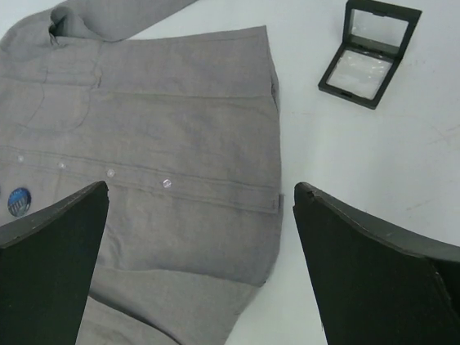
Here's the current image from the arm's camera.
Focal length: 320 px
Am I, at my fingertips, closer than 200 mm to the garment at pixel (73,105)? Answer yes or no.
No

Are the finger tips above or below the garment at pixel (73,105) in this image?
Below

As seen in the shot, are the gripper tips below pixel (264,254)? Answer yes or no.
No

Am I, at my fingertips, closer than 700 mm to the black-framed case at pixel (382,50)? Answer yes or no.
Yes

